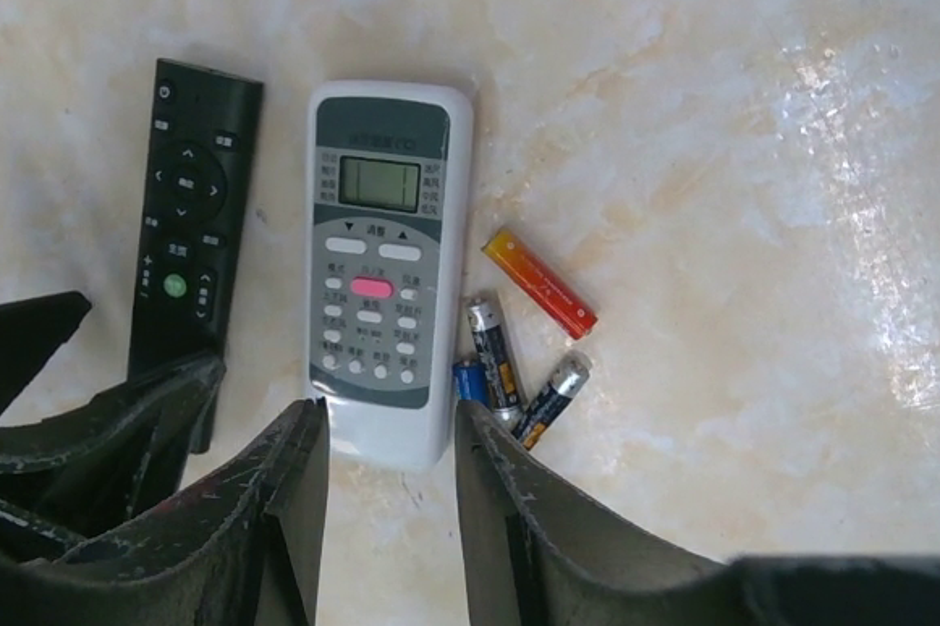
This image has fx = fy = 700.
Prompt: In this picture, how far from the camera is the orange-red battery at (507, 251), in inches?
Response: ~8.9 inches

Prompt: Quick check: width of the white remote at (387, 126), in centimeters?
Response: ~5.2 centimeters

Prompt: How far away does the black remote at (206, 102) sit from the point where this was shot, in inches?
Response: ~9.5 inches

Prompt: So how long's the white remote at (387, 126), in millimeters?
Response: ~131 millimeters

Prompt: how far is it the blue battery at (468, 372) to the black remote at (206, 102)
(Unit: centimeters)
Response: ~13.0 centimeters

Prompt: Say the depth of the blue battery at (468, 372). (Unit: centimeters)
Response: ~24.1 centimeters

